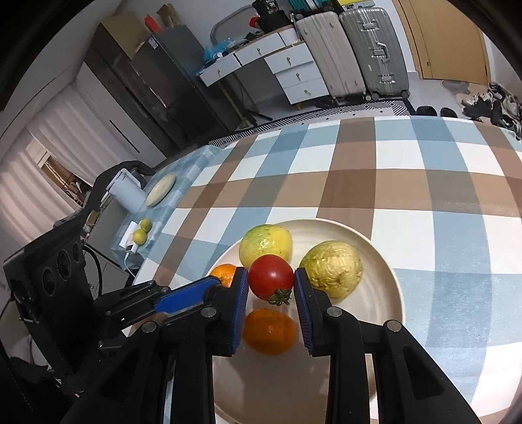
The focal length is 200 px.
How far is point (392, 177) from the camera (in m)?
0.20
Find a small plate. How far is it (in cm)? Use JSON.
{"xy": [256, 387], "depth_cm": 13.5}
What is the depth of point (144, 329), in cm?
5.9
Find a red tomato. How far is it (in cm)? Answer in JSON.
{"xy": [270, 276], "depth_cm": 11.3}
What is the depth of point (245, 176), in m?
0.35
